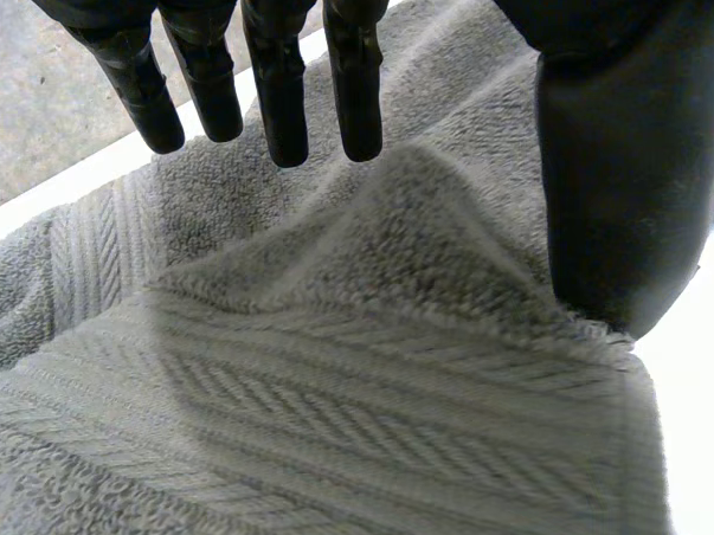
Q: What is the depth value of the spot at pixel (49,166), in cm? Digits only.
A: 60.0
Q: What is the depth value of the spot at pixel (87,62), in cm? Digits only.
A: 58.1
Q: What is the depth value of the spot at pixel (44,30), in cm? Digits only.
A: 55.1
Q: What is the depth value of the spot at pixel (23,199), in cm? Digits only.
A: 57.5
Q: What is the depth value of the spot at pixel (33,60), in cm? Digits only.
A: 55.6
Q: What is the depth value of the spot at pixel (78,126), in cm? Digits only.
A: 60.2
